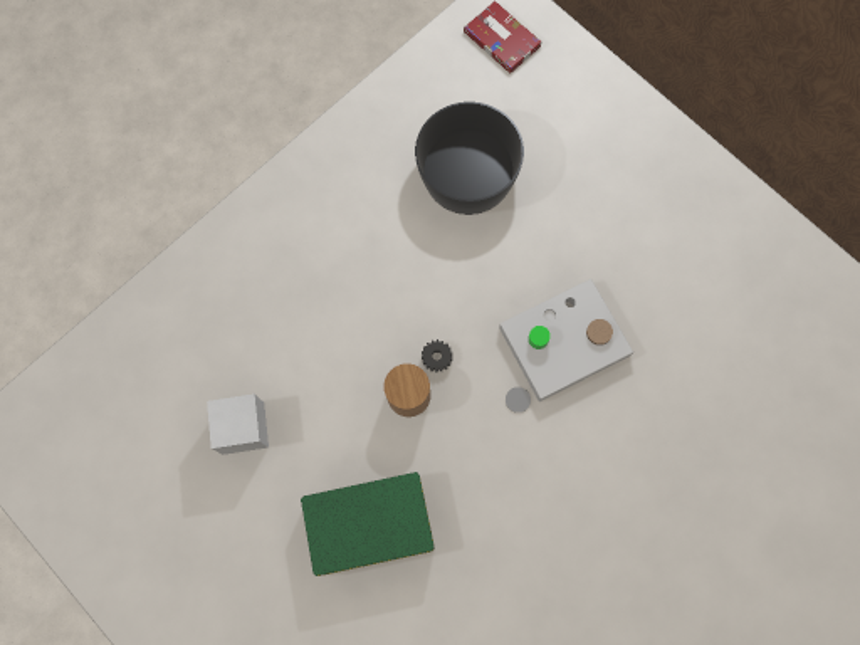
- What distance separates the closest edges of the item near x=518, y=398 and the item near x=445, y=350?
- 0.063 m
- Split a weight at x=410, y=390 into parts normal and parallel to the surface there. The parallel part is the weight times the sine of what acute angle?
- 0°
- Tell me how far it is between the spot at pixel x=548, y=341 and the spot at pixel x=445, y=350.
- 0.103 m
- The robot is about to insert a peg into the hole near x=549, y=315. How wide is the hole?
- 0.013 m
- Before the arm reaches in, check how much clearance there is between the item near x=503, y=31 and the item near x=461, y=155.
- 0.077 m
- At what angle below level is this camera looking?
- 75°
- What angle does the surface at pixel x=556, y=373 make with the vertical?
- 90°
